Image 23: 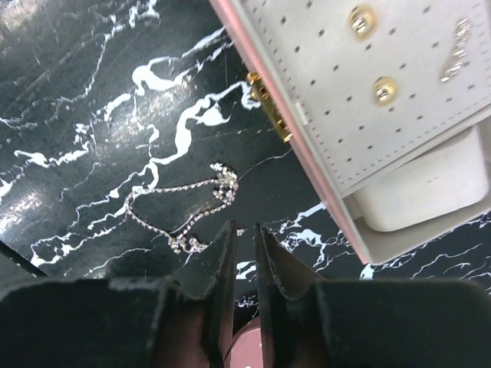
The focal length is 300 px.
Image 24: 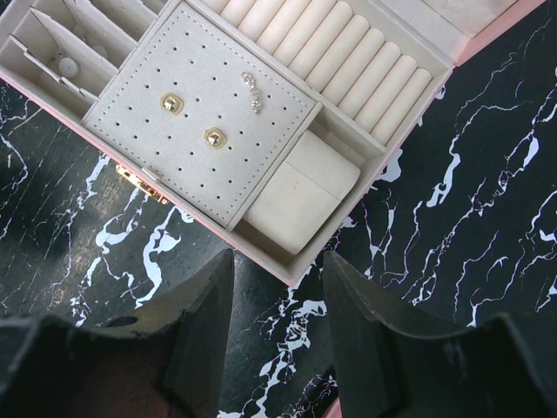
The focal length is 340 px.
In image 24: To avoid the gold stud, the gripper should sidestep right.
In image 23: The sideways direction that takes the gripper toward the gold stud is right.
